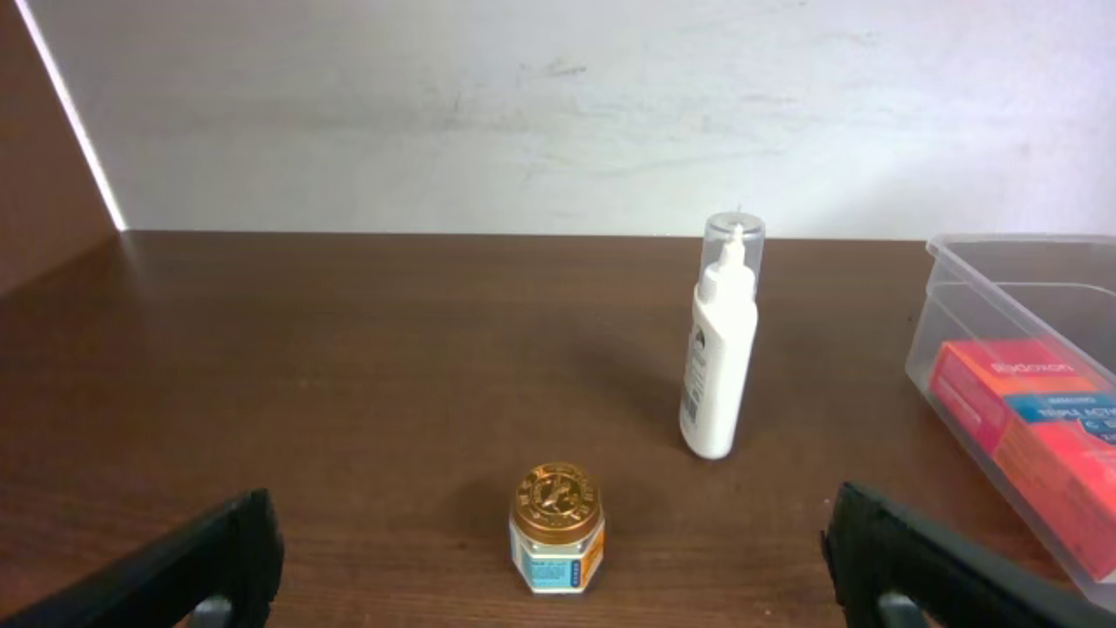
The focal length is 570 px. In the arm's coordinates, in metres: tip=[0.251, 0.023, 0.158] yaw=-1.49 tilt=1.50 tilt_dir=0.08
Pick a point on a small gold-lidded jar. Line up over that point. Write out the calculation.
Small gold-lidded jar: pixel (555, 524)
Going straight down, the gripper lands: below the picture
Gap right in the picture ≈ -0.003 m
Gap up in the picture ≈ 0.102 m
Picture right, in the arm's axes = (cos(yaw), sin(yaw)) = (cos(-1.49), sin(-1.49)) = (0.081, -0.997)
Picture up, in the arm's axes = (-sin(yaw), cos(yaw)) = (0.997, 0.081)
Move = gap right * picture right + gap up * picture up = -0.003 * (0.081, -0.997) + 0.102 * (0.997, 0.081) = (0.101, 0.011) m
New position = tip + move = (0.251, 0.023) + (0.101, 0.011) = (0.352, 0.034) m
Length of the move = sqrt(0.101^2 + 0.011^2) = 0.102 m
Lined up to begin with (within 0.02 m)? 0.102 >= 0.02, so no
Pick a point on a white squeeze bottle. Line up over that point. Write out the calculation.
White squeeze bottle: pixel (726, 316)
Going straight down, the gripper lands: below the picture
Gap right in the picture ≈ 0.086 m
Gap up in the picture ≈ 0.190 m
Picture right, in the arm's axes = (cos(yaw), sin(yaw)) = (cos(-1.49), sin(-1.49)) = (0.081, -0.997)
Picture up, in the arm's axes = (-sin(yaw), cos(yaw)) = (0.997, 0.081)
Move = gap right * picture right + gap up * picture up = 0.086 * (0.081, -0.997) + 0.190 * (0.997, 0.081) = (0.196, -0.070) m
New position = tip + move = (0.251, 0.023) + (0.196, -0.070) = (0.447, -0.047) m
Length of the move = sqrt(0.196^2 + (-0.070)^2) = 0.208 m
Lined up to begin with (within 0.02 m)? 0.208 >= 0.02, so no
